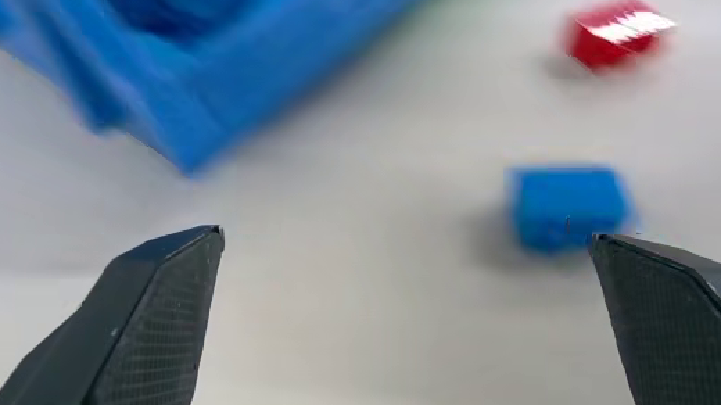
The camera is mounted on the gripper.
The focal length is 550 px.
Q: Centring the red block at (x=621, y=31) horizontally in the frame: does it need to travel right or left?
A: left
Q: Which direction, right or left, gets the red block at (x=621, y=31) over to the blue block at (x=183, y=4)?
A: left
